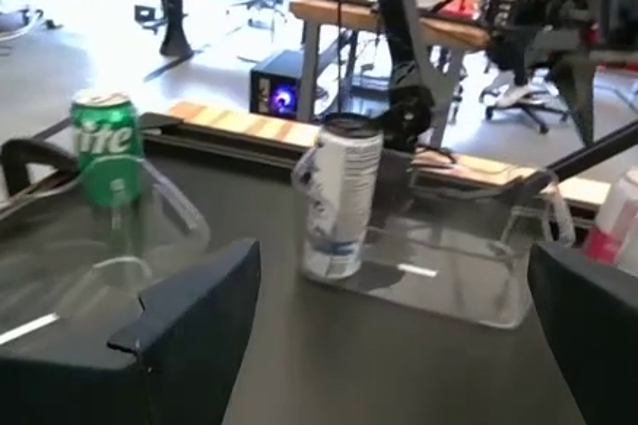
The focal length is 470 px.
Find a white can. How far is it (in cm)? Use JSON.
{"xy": [337, 168], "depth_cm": 42.1}
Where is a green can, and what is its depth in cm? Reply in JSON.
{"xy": [104, 116], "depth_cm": 47.8}
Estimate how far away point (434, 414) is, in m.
0.362
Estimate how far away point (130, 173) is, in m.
0.514
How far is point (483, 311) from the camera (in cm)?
44.3
